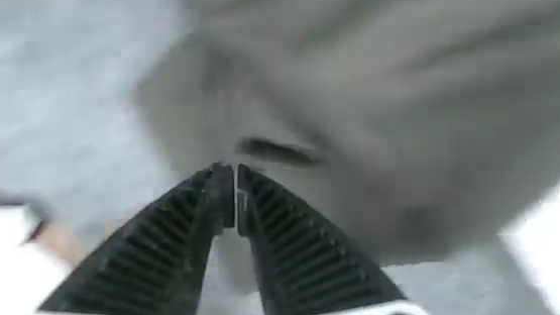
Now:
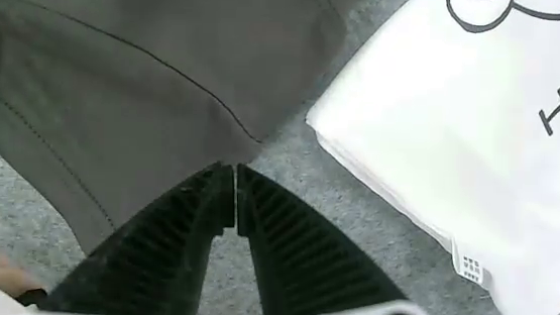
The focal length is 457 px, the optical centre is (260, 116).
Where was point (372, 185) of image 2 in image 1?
[527, 241]
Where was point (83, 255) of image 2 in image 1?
hidden
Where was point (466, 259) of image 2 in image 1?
out of view
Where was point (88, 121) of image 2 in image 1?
[225, 108]
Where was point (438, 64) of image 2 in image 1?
out of view
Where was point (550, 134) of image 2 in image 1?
out of view
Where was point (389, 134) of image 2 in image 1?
out of view
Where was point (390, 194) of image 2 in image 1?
[544, 255]
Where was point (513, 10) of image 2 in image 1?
out of view
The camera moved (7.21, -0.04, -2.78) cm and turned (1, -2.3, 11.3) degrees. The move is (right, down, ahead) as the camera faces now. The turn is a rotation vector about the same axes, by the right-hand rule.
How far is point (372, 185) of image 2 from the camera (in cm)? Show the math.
Same point in image 1: (527, 241)
Lens distortion: small
Without the rotation = (527, 241) rotated by (-1, 2.3, -11.3) degrees = (574, 195)
Parallax in x = 574 − 372 = 202 px
Pixels from centre = 574 − 260 = 314 px
Depth = (focal length × move right − pixels from centre × move ahead) / parallax = (457 × 7.21 − 314 × (-2.78)) / 202 = (3294.97 − (-872.92)) / 202 = 4167.89 / 202 = 20.6 cm
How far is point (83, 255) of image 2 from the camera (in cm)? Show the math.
Same point in image 1: hidden, so can't triangulate
Depth by eye ≈ 23.8 cm
